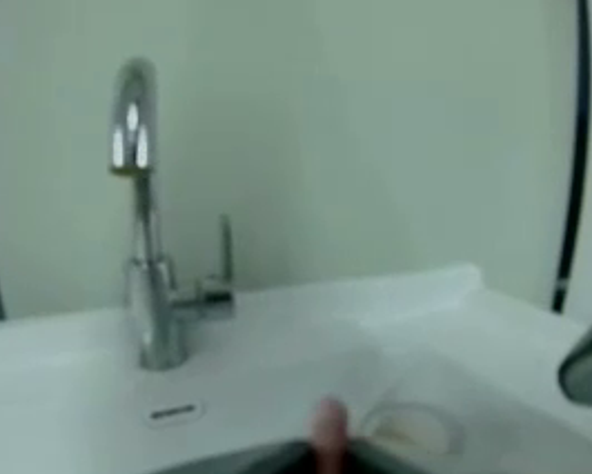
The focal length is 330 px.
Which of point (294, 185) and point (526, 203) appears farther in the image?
point (526, 203)

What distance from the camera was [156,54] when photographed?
440mm

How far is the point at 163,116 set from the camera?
455 mm

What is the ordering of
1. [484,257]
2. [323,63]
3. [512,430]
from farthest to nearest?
[484,257]
[323,63]
[512,430]

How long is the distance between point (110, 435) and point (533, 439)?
0.39 metres

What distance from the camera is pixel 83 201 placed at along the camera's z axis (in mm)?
428

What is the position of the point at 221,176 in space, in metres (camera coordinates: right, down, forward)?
(-0.110, -0.090, 0.495)

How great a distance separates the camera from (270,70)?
499 millimetres

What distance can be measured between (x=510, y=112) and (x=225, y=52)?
621 millimetres

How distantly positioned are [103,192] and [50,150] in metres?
0.10

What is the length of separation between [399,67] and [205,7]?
1.111ft

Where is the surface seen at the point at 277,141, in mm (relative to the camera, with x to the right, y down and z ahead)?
(-30, -149, 517)

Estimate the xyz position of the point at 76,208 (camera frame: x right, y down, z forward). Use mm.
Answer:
(-302, -45, 427)

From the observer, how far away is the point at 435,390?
13.40 inches

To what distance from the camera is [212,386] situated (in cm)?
29.2

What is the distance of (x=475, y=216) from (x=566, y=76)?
54.0cm

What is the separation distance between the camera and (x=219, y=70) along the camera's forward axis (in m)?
0.47

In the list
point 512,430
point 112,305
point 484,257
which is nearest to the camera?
point 512,430

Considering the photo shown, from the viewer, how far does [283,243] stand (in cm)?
54.3

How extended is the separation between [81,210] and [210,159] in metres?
0.20

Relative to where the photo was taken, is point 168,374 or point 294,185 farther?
point 294,185

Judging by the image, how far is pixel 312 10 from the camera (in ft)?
1.65
